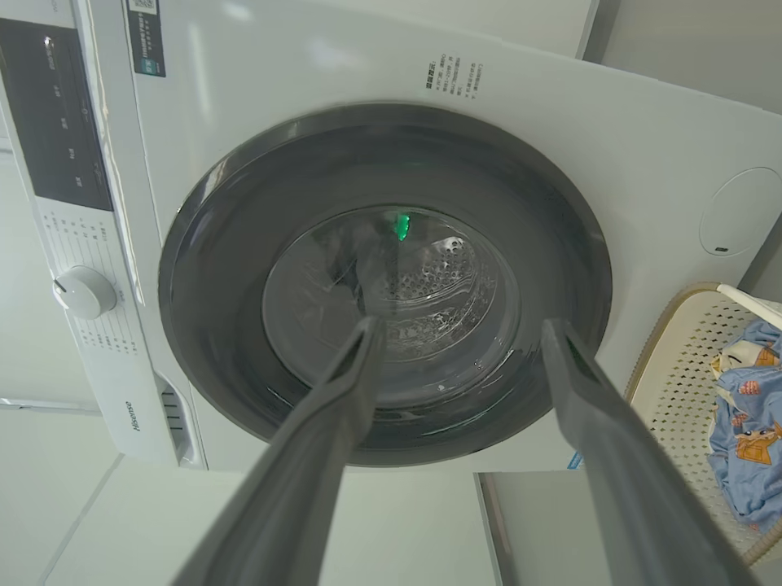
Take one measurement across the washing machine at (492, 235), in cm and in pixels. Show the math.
Real size ≈ 76.4 cm
Endpoints: (41, 234), (764, 237)
Size in the image = √((764 - 41)² + (237 - 234)²) = 723 px
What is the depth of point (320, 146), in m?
0.31
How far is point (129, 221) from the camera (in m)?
0.36
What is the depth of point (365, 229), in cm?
40.7
